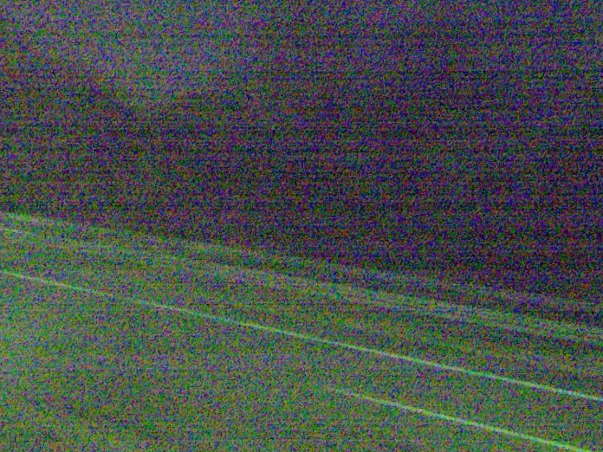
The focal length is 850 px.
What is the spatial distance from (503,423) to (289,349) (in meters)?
4.15

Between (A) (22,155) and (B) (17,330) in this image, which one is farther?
(A) (22,155)

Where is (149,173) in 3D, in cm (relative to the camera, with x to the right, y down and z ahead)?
(-541, -180, 3063)

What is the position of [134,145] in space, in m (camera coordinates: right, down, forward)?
(-6.07, -2.83, 31.55)

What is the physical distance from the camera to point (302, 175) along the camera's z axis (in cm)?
2818

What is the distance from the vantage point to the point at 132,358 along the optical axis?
9353 millimetres

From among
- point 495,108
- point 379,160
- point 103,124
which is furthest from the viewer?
point 103,124

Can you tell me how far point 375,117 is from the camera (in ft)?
83.4

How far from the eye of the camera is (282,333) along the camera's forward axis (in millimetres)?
14003

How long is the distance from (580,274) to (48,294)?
13.8 meters

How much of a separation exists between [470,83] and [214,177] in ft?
33.2

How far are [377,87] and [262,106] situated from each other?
3.62 m

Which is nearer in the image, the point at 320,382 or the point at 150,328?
the point at 320,382

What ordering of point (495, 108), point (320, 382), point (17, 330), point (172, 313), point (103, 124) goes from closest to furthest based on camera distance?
point (320, 382), point (17, 330), point (172, 313), point (495, 108), point (103, 124)

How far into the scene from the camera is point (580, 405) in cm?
1036

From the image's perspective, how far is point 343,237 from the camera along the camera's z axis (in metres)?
25.4

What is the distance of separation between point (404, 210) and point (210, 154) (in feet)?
26.6

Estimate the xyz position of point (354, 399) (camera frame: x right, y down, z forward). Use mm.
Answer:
(554, 1719, 8766)

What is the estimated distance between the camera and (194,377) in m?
8.81

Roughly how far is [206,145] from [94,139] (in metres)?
4.38

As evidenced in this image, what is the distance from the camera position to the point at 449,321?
1671cm

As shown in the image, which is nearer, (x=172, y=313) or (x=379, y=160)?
(x=172, y=313)

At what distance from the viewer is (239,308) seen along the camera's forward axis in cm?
1863
